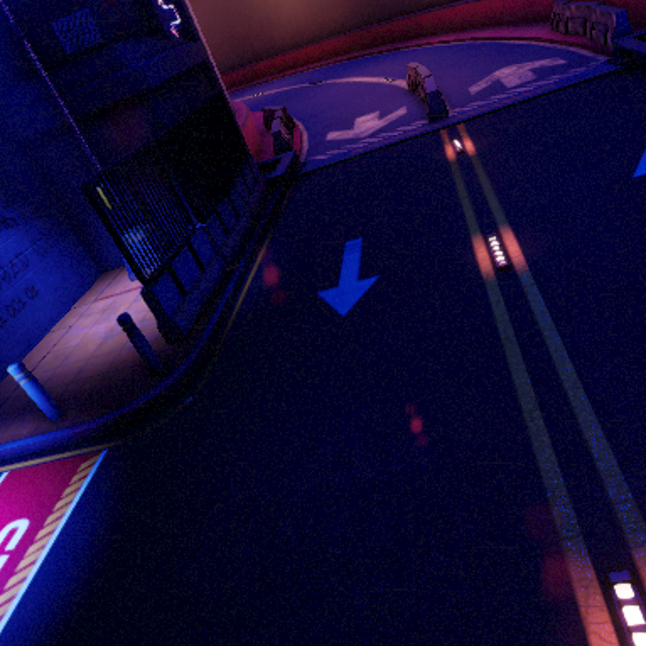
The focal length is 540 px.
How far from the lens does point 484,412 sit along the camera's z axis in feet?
18.6

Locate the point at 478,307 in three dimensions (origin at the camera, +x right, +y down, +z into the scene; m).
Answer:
(2.17, -0.19, 7.40)

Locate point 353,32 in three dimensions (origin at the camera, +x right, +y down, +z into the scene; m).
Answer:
(2.27, -20.01, 39.11)

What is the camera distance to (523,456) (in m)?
4.99

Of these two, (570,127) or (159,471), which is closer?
(159,471)

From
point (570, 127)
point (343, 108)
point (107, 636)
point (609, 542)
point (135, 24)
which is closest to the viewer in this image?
point (609, 542)

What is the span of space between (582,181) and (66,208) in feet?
38.6

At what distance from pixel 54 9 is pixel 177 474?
10595mm

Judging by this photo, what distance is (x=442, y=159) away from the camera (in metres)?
13.4

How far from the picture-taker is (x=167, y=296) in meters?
9.45

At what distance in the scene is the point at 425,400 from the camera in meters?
6.18

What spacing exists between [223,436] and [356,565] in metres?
2.94

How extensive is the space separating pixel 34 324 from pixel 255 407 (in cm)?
712

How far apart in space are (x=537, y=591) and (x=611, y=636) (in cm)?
57

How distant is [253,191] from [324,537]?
11263 mm

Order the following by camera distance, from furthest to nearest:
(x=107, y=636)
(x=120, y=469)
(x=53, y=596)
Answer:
1. (x=120, y=469)
2. (x=53, y=596)
3. (x=107, y=636)

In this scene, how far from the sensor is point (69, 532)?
6517mm

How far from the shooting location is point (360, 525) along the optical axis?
16.5ft

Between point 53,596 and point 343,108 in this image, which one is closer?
point 53,596

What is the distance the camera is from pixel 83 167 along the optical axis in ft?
43.7

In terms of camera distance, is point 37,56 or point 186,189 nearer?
point 186,189

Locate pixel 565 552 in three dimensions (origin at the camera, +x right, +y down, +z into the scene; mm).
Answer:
(1935, 1830, 4055)

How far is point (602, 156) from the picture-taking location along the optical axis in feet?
33.4
